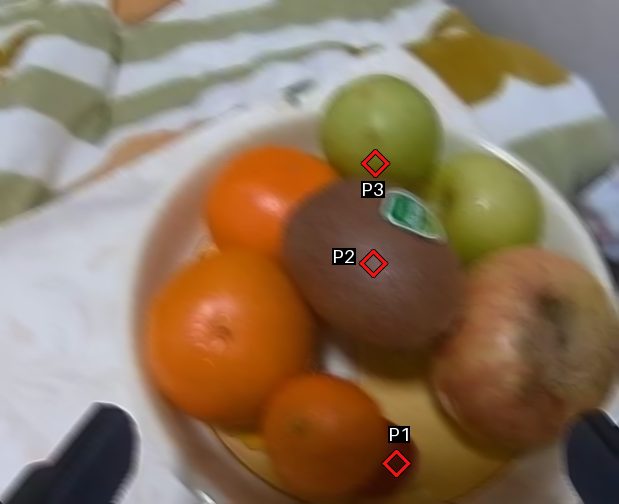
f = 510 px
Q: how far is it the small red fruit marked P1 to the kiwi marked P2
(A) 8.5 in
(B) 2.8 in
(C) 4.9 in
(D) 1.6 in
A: B
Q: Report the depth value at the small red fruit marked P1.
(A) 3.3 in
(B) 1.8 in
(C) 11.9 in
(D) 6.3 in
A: D
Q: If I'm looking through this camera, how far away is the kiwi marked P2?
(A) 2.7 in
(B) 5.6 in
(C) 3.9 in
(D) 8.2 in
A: B
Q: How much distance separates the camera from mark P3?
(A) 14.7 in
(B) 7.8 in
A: B
